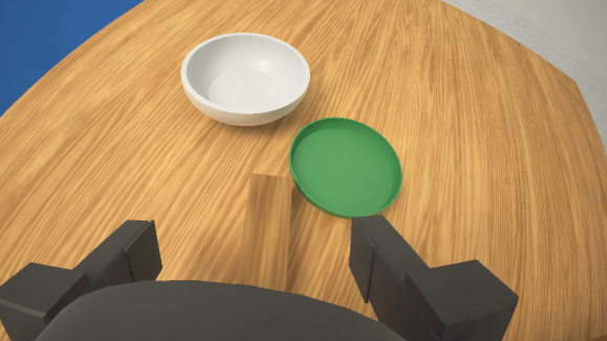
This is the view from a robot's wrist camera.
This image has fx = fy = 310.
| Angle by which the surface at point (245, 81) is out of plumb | 90° |
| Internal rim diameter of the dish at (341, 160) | 8 centimeters |
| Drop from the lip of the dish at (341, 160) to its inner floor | 1 centimeter |
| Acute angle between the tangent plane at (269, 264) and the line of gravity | 90° |
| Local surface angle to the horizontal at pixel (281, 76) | 40° |
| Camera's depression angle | 56° |
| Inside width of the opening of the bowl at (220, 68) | 9 centimeters |
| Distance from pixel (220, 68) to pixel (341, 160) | 12 centimeters |
